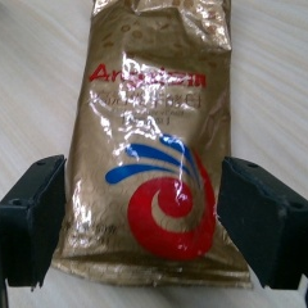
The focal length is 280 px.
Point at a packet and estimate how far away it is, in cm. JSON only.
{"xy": [151, 143], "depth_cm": 14.1}
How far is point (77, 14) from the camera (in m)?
0.219
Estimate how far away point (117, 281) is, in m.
0.127
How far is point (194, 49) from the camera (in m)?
0.164
